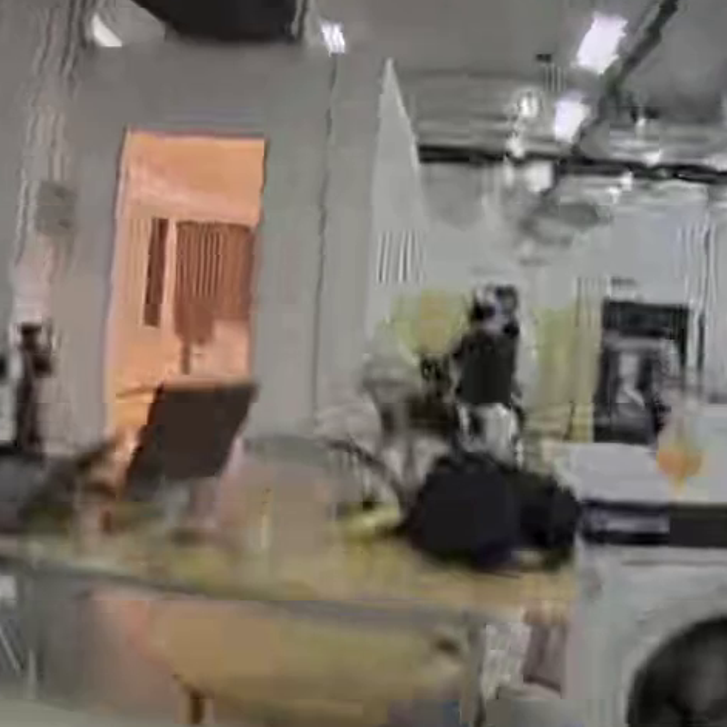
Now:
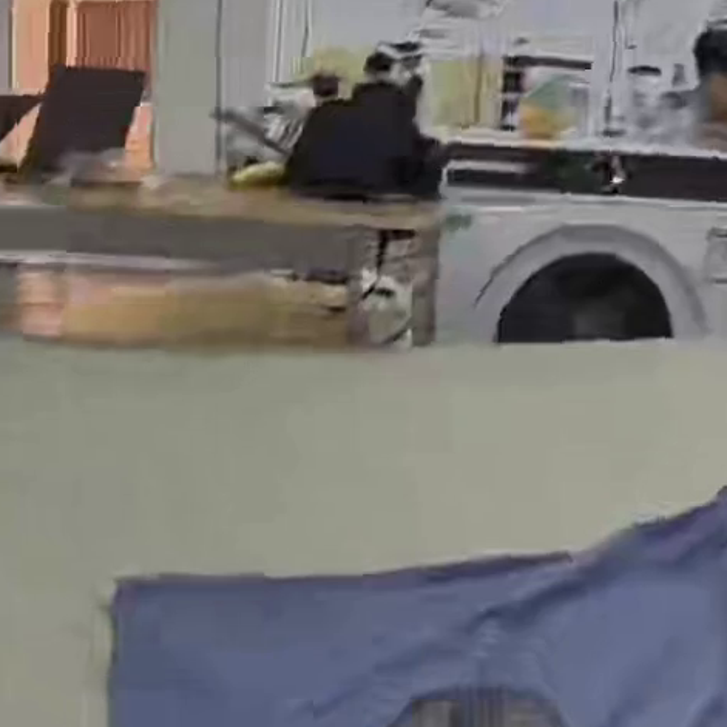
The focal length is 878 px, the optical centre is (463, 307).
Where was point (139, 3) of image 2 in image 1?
[240, 229]
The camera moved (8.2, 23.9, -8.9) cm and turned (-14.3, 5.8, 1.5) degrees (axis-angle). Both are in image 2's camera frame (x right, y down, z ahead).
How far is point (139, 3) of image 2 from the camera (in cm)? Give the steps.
In image 1: (240, 229)
Lens distortion: too large to triangulate
Depth ≈ 603.8 cm
